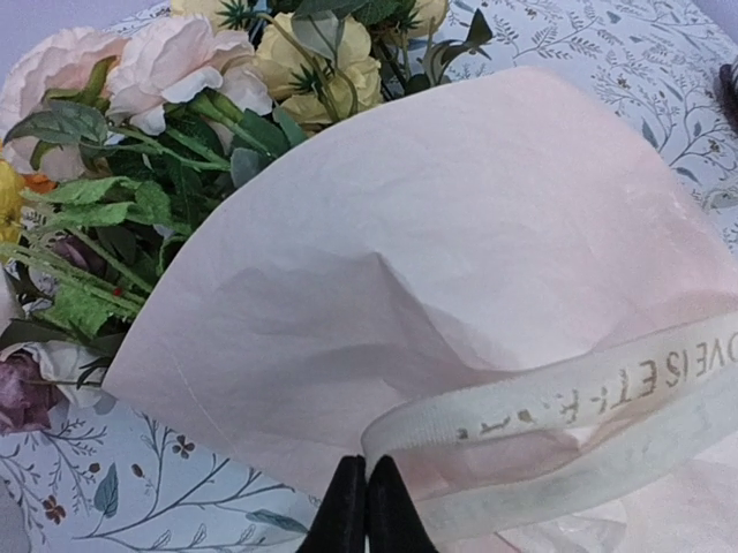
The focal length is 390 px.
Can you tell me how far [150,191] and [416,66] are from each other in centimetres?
21.5

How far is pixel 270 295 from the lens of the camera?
0.107m

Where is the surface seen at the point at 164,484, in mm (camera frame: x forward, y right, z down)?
(165, -104, 110)

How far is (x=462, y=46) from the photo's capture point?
18.5 centimetres

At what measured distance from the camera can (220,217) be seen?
0.104 m

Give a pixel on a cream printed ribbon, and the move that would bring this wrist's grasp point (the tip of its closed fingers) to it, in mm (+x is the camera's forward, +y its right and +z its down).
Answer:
[577,403], offset (-1, 57, -16)

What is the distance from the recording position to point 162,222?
0.476 feet

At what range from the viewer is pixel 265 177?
103 millimetres

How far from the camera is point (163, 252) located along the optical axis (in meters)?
0.152

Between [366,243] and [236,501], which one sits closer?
[366,243]

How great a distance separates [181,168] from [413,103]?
90 mm

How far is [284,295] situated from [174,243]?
0.261 ft

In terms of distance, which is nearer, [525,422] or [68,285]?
[525,422]

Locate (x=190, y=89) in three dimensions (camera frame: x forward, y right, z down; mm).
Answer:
(128, -66, -69)

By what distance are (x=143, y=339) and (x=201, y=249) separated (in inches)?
1.84

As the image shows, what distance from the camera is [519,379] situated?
0.092 m

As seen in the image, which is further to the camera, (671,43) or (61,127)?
(671,43)

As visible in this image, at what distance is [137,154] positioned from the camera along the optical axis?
14.5 centimetres
